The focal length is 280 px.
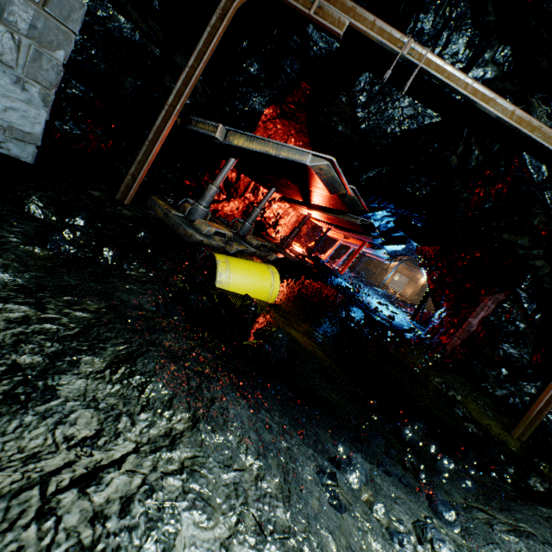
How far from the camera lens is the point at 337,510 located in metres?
1.45

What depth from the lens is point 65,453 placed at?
1066 mm

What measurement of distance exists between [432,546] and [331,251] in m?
13.4

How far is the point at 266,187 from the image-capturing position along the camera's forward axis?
7559mm

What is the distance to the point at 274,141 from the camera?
4.06m

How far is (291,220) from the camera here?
45.2 feet

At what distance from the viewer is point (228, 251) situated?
19.6 ft

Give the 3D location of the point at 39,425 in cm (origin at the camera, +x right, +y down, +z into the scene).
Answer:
(-96, 60, 111)

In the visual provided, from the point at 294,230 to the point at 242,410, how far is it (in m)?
8.41

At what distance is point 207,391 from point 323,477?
0.83 metres

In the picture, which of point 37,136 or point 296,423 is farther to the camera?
point 37,136

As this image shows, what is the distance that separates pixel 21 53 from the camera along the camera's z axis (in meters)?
3.35

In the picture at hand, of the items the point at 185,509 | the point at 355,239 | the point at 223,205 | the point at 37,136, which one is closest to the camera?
the point at 185,509

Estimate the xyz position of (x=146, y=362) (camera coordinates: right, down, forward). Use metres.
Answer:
(-0.78, 0.52, 1.66)

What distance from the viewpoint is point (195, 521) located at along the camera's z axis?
1022mm

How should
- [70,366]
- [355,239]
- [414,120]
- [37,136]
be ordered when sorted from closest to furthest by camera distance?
1. [70,366]
2. [37,136]
3. [414,120]
4. [355,239]

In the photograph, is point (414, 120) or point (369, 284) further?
point (369, 284)

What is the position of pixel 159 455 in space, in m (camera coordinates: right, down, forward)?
(-0.50, 0.78, 1.19)

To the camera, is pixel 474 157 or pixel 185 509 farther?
pixel 474 157

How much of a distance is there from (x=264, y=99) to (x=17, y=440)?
7005 millimetres

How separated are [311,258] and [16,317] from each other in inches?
411

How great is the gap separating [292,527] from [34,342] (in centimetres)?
157

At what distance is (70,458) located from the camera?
1.05 metres
